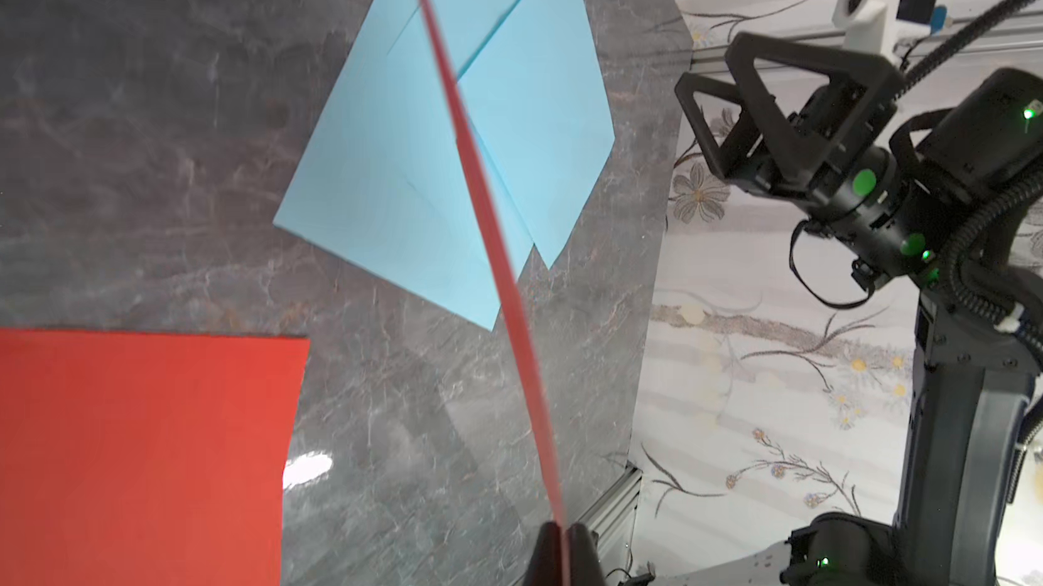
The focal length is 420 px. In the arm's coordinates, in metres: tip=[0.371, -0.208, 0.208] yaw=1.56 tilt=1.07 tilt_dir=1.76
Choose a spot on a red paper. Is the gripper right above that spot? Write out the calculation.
Red paper: pixel (118, 440)
Where the gripper would land: (172, 363)
Error right in the picture ≈ -0.024 m
Error up in the picture ≈ -0.024 m
Picture right, in the arm's axes = (cos(yaw), sin(yaw)) = (cos(1.56), sin(1.56)) = (0.011, 1.000)
Picture up, in the arm's axes = (-sin(yaw), cos(yaw)) = (-1.000, 0.011)
Move = error right * picture right + error up * picture up = -0.024 * (0.011, 1.000) + (-0.024) * (-1.000, 0.011) = (0.024, -0.024) m
Target = tip + move = (0.371, -0.208) + (0.024, -0.024) = (0.395, -0.232) m
Length of the move = sqrt(0.024^2 + (-0.024)^2) = 0.034 m
Lined up (within 0.02 m)? 0.034 >= 0.02, so no
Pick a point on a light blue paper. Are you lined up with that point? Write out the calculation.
Light blue paper: pixel (532, 87)
Where the gripper would land: (172, 363)
Error right in the picture ≈ 0.280 m
Error up in the picture ≈ 0.143 m
Picture right, in the arm's axes = (cos(yaw), sin(yaw)) = (cos(1.56), sin(1.56)) = (0.011, 1.000)
Picture up, in the arm's axes = (-sin(yaw), cos(yaw)) = (-1.000, 0.011)
Move = error right * picture right + error up * picture up = 0.280 * (0.011, 1.000) + 0.143 * (-1.000, 0.011) = (-0.140, 0.282) m
Target = tip + move = (0.371, -0.208) + (-0.140, 0.282) = (0.231, 0.074) m
Length of the move = sqrt((-0.140)^2 + 0.282^2) = 0.315 m
Lined up (within 0.02 m)? 0.315 >= 0.02, so no
